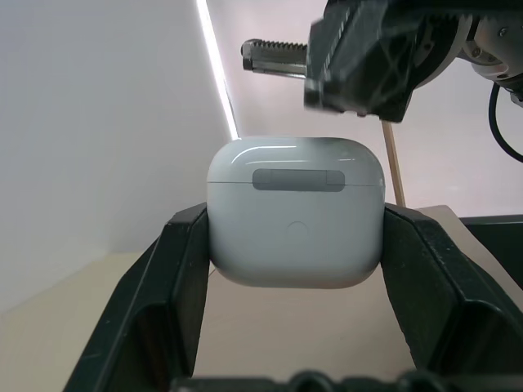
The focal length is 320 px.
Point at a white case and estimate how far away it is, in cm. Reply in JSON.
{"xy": [297, 203], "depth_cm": 8.7}
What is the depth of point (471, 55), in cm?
20.2
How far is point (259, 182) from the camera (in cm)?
8.8
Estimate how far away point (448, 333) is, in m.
0.061
